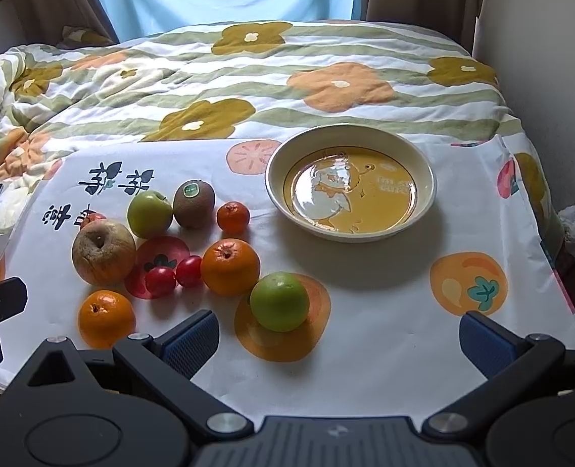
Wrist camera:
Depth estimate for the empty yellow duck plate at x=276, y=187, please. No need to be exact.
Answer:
0.43 m.
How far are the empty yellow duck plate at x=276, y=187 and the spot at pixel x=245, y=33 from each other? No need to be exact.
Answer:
1.04 m.
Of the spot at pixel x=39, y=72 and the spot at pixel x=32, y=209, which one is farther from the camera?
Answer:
The spot at pixel x=39, y=72.
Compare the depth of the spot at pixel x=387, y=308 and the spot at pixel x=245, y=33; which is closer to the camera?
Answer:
The spot at pixel x=387, y=308.
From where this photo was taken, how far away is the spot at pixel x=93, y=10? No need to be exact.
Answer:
1.40 m.
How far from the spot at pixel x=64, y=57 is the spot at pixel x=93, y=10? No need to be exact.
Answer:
0.38 m.
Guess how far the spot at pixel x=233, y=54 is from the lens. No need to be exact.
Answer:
1.14 m.
